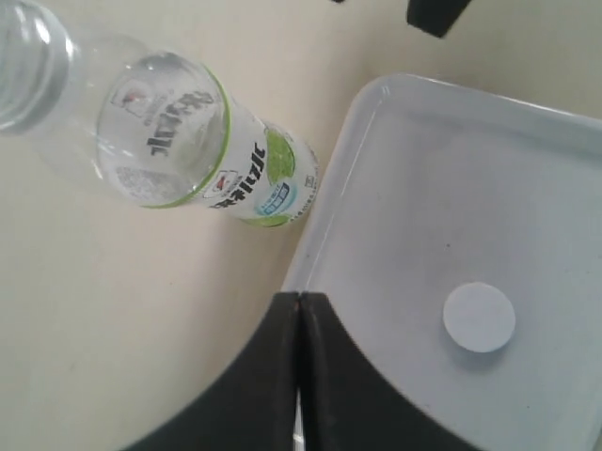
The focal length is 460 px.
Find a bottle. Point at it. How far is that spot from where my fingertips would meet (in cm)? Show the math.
Where the fingertips would meet: pixel (305, 327), depth ≈ 12.0 cm
Bottle: pixel (134, 119), depth ≈ 15.4 cm
Forward = object depth - fingertip depth = 15.4 - 12.0 = 3.4 cm
Right of the fingertips ≈ -5.6 cm
Down from the fingertips ≈ -6.0 cm
Total distance = √(forward² + right² + down²) = √(3.4² + (-5.6)² + (-6.0)²) = 8.9 cm
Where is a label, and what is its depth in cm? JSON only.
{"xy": [179, 145], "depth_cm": 17.1}
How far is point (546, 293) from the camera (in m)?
0.273
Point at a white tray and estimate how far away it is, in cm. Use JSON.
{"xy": [454, 187], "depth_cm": 29.6}
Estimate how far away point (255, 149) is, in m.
0.220
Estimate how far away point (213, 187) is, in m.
0.198
